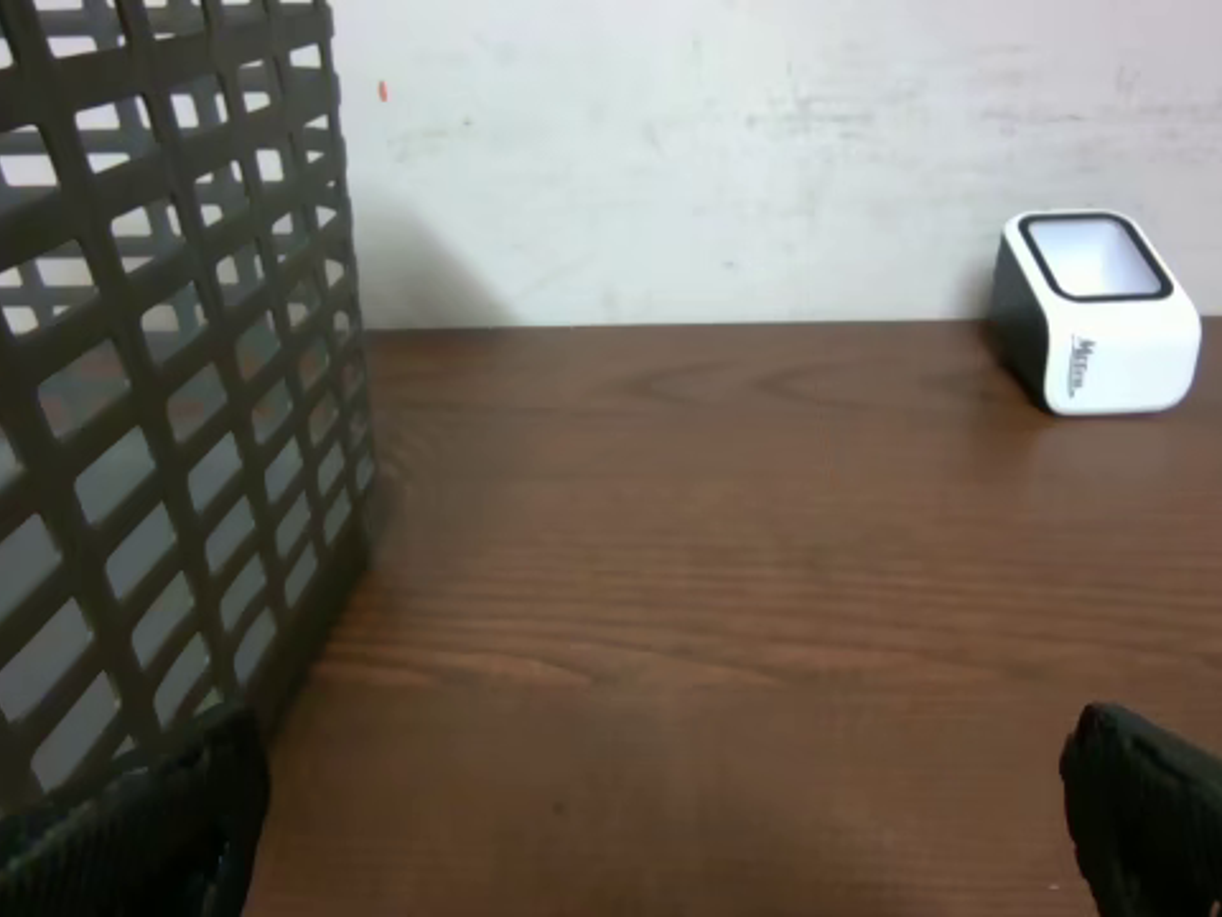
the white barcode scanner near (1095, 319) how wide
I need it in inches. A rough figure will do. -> Around 5 in.
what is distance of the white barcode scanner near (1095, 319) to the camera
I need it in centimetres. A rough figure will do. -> Around 46 cm.
